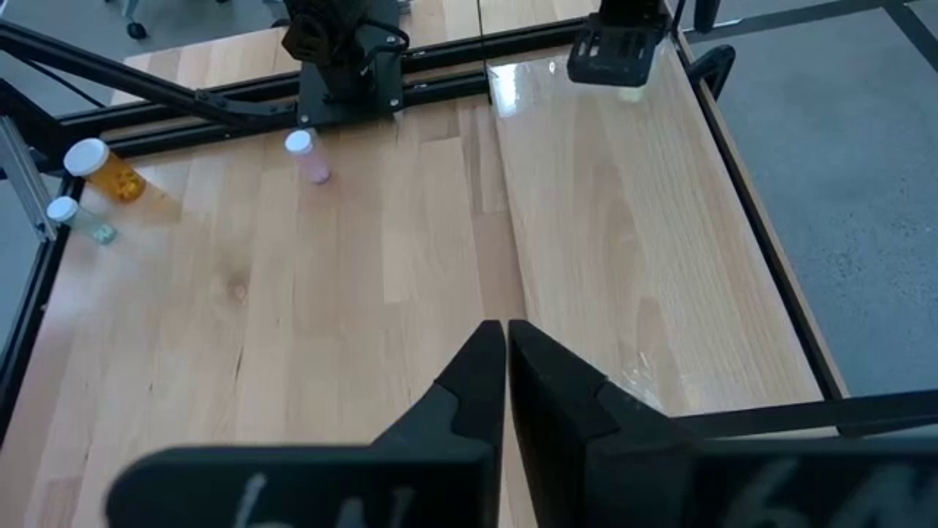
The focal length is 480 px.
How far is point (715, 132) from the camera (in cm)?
46.8
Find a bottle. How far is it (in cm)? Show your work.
Location: (93, 163)
Edges: (95, 186), (116, 155)
Size in the image = √((116 − 95)² + (186 − 155)²) = 37 px
True size ≈ 4.2 cm
Depth = focal length × true size ÷ size in the image = 480 × 4.2 ÷ 37 = 54.5 cm
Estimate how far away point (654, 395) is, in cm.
34.4
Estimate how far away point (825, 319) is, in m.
1.167
